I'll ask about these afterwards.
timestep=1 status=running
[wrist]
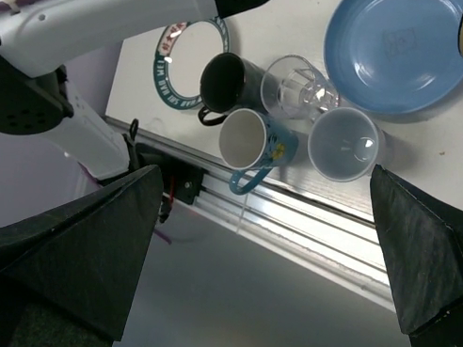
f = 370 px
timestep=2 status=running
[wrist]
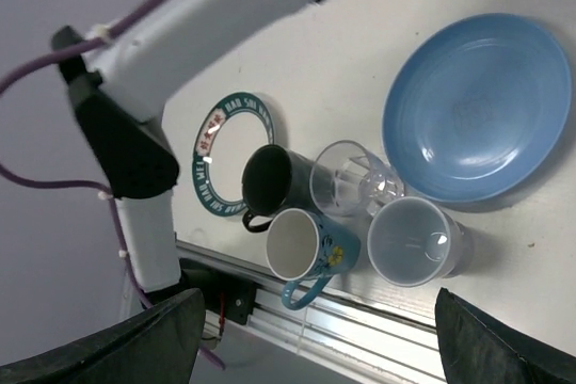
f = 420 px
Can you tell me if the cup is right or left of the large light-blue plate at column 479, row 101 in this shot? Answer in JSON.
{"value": "left"}
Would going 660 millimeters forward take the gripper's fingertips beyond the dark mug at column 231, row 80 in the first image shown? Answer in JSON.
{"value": true}
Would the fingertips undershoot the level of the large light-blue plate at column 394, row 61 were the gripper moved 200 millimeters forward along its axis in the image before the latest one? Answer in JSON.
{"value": true}
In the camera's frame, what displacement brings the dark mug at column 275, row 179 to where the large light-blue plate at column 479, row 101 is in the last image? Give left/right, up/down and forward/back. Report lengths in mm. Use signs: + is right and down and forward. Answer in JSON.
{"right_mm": 236, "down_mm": -67, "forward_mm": -109}
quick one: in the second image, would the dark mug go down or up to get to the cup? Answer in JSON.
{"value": "down"}
